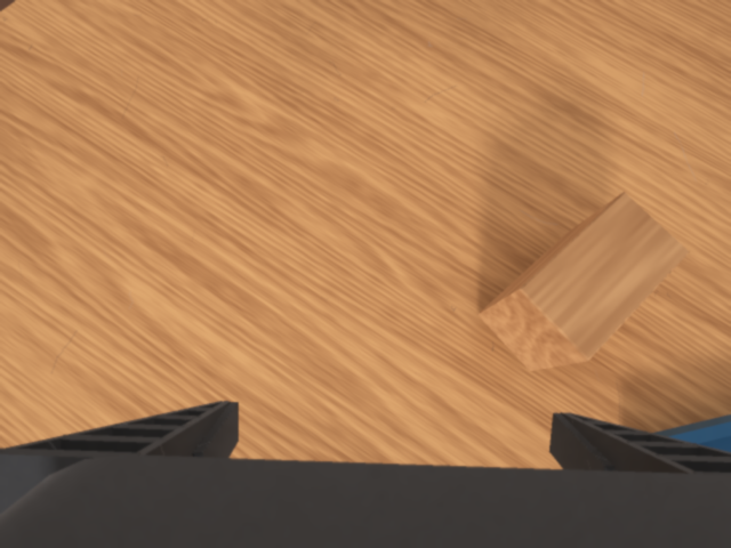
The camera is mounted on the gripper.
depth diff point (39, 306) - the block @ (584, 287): 28 mm
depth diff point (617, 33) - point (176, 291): 82 mm
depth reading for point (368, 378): 203 mm
